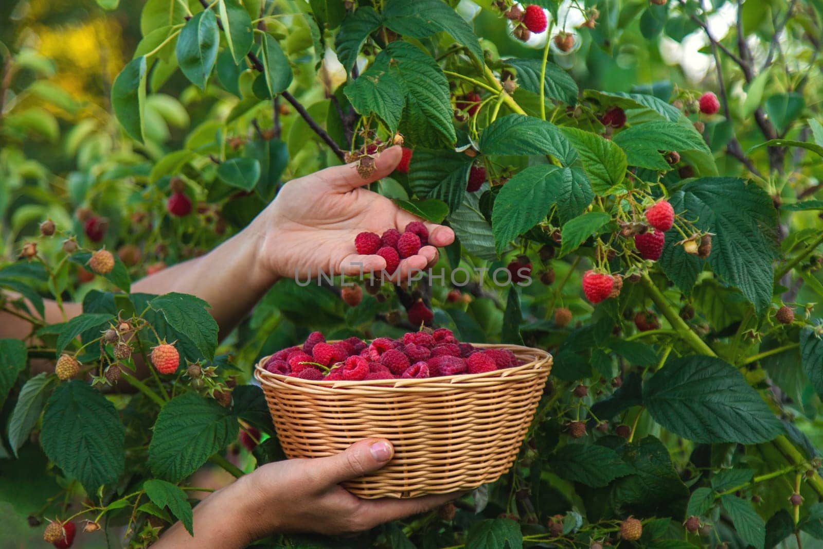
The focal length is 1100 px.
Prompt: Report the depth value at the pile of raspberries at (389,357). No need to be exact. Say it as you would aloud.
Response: Thirty-six inches

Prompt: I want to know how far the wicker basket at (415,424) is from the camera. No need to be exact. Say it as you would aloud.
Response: Thirty-five inches

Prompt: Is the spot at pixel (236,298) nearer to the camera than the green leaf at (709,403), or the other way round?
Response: The green leaf at (709,403)

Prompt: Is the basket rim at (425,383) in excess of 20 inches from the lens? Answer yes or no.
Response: Yes

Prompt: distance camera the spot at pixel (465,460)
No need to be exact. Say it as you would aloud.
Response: Thirty-five inches

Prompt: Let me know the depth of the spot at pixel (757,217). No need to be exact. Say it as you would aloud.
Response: Thirty-five inches

